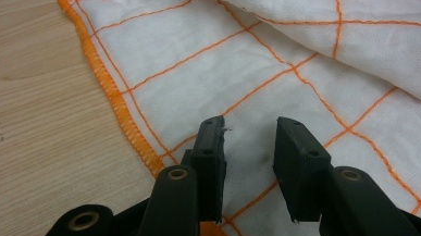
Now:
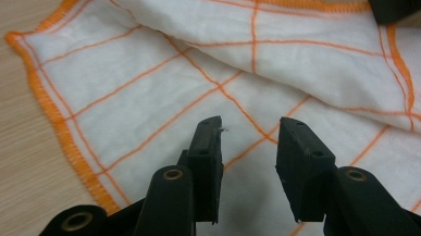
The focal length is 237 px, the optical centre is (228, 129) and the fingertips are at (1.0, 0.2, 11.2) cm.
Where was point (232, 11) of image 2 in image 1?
out of view
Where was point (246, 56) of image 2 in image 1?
[328, 38]
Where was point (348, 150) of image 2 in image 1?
out of view
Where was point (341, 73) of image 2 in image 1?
out of view
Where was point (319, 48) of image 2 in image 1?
out of view
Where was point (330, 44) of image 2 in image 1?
out of view
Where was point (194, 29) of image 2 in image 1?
[270, 4]
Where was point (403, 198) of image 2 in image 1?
out of view
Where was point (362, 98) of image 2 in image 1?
out of view
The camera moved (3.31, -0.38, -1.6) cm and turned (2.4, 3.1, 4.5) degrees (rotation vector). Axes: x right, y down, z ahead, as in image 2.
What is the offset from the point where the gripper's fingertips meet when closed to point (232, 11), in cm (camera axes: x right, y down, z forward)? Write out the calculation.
In image 1: out of view, so can't triangulate
Estimated depth ≈ 15.5 cm
Right of the camera = (x − centre x) × depth / focal length = (232 − 228) × 15.5 / 237 = 0.3 cm
Down from the camera = (y − centre y) × depth / focal length = (11 − 129) × 15.5 / 237 = -7.7 cm
From the fingertips = (right, down, depth) − fingertips = (0.3, -7.7, 15.5) − (1.0, 0.2, 11.2) = (-0.7, -7.9, 4.3) cm
Between the fingers? no
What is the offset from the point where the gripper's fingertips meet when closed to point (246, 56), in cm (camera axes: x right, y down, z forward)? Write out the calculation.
In image 1: (328, 38)
Lens distortion: small
Corrected for the turn = (328, 38) rotated by (-2.4, -3.1, -4.5) degrees = (305, 44)
Disparity in x = 305 − 246 = 59 px
Pixels from centre = 305 − 228 = 77 px
Depth = (focal length × move right − pixels from centre × move ahead) / disparity = (237 × 3.31 − 77 × (-1.6)) / 59 = (784.47 − (-123.2)) / 59 = 907.67 / 59 = 15.4 cm
Right of the camera = (x − centre x) × depth / focal length = (246 − 228) × 15.4 / 237 = 1.2 cm
Down from the camera = (y − centre y) × depth / focal length = (56 − 129) × 15.4 / 237 = -4.7 cm
From the fingertips = (right, down, depth) − fingertips = (1.2, -4.7, 15.4) − (1.0, 0.2, 11.2) = (0.2, -4.9, 4.2) cm
Between the fingers? no
